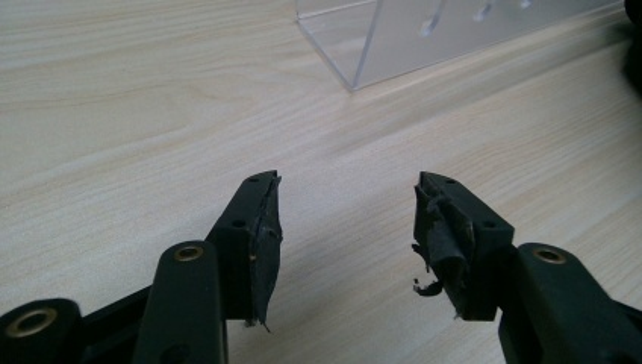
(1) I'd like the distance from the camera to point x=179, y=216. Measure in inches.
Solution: 5.1 in
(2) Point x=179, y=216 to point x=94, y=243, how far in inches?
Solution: 1.2 in
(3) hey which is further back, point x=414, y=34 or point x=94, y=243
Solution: point x=414, y=34
